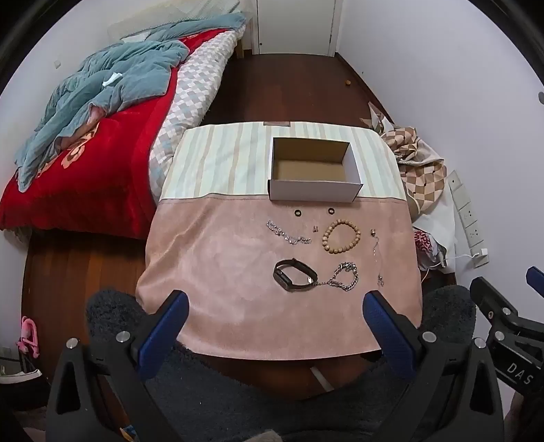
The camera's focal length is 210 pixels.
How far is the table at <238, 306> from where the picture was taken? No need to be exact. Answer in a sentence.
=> The distance between the lens and the table at <238, 306> is 340 mm.
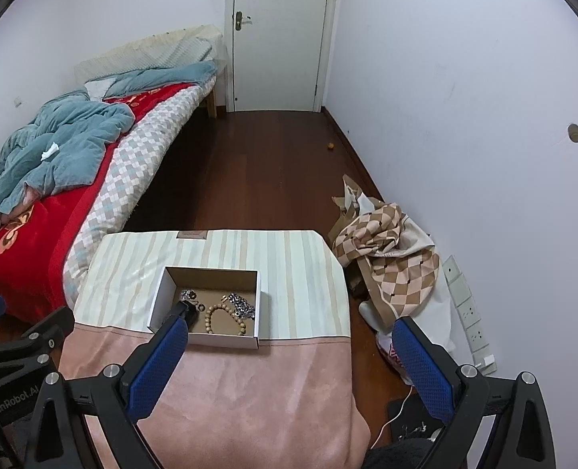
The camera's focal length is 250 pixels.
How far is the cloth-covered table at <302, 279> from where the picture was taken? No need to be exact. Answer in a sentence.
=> The distance between the lens and the cloth-covered table at <302, 279> is 482 mm.
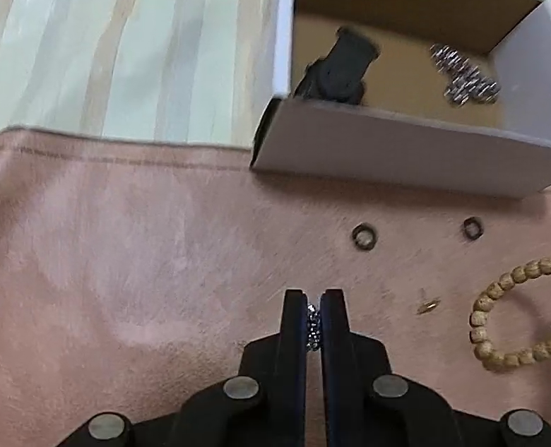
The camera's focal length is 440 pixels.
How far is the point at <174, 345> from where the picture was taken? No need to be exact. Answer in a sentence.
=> The distance between the lens and the point at <174, 345> is 185 mm.
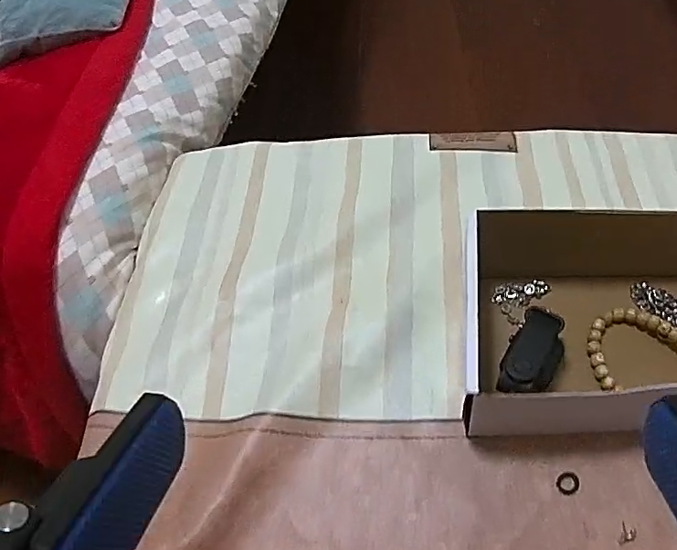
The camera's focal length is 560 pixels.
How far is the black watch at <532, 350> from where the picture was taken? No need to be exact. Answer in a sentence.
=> The distance between the lens and the black watch at <532, 350> is 284 mm.
